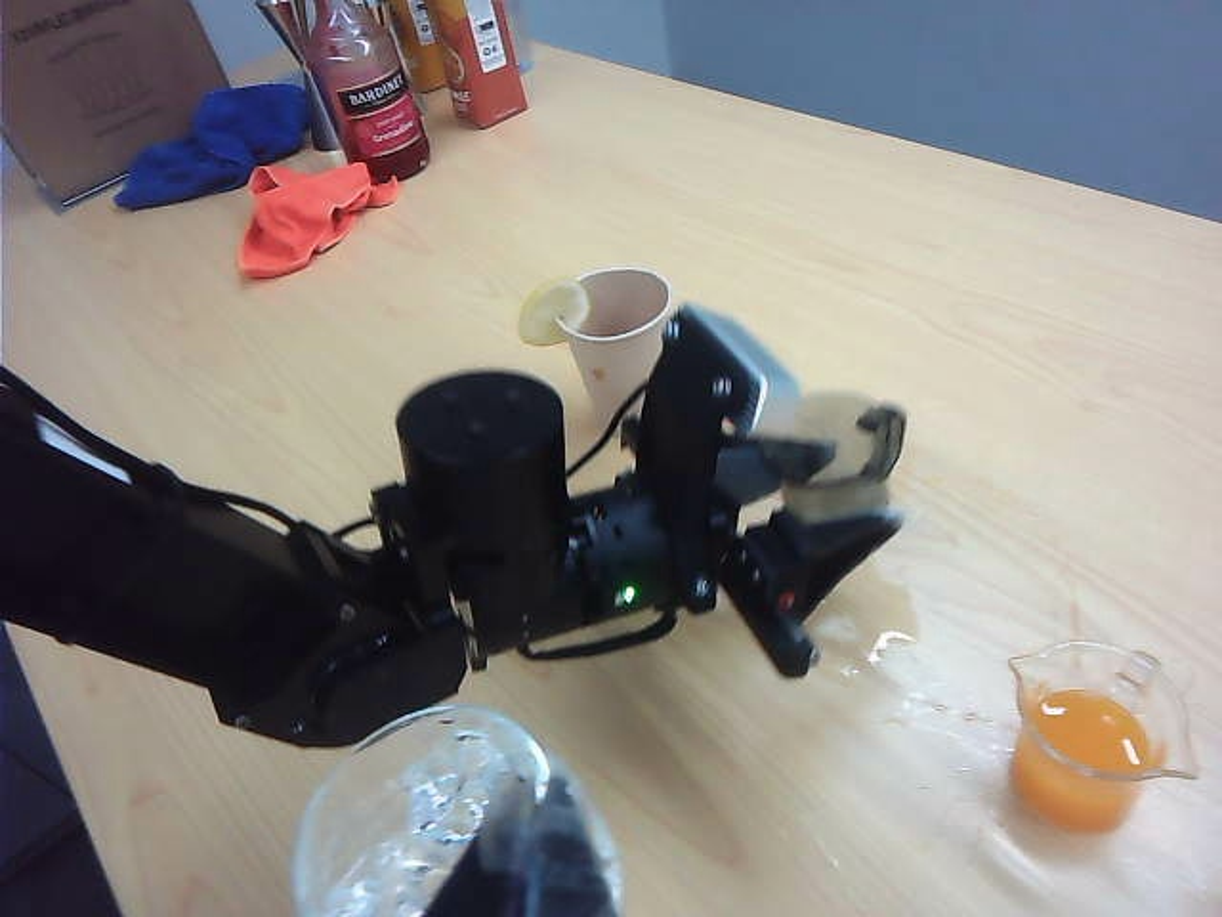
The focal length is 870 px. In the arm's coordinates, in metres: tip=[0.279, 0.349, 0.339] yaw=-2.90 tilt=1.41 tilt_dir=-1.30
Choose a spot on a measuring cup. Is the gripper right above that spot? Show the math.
Measuring cup: pixel (1121, 688)
Spot straight below the gripper: below the image
Offset right in the image ≈ 0.175 m
Offset up in the image ≈ 0.166 m
Image right, in the arm's axes = (cos(yaw), sin(yaw)) = (cos(-2.90), sin(-2.90)) = (-0.971, -0.239)
Image up, in the arm's axes = (-sin(yaw), cos(yaw)) = (0.239, -0.971)
Move = offset right × image right + offset up × image up = 0.175 × (-0.971, -0.239) + 0.166 × (0.239, -0.971) = (-0.130, -0.203) m
Goal = tip + move = (0.279, 0.349) + (-0.130, -0.203) = (0.149, 0.146) m
Distance to move = √((-0.130)² + (-0.203)²) = 0.241 m
Lined up (within 0.02 m)? 0.241 ≥ 0.02, so no
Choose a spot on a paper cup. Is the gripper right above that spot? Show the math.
Paper cup: pixel (617, 342)
Spot straight below the gripper: below the image
Offset right in the image ≈ -0.033 m
Offset up in the image ≈ 0.380 m
Image right, in the arm's axes = (cos(yaw), sin(yaw)) = (cos(-2.90), sin(-2.90)) = (-0.971, -0.239)
Image up, in the arm's axes = (-sin(yaw), cos(yaw)) = (0.239, -0.971)
Move = offset right × image right + offset up × image up = -0.033 × (-0.971, -0.239) + 0.380 × (0.239, -0.971) = (0.123, -0.361) m
Goal = tip + move = (0.279, 0.349) + (0.123, -0.361) = (0.402, -0.012) m
Distance to move = √(0.123² + (-0.361)²) = 0.381 m
Lined up (within 0.02 m)? 0.381 ≥ 0.02, so no
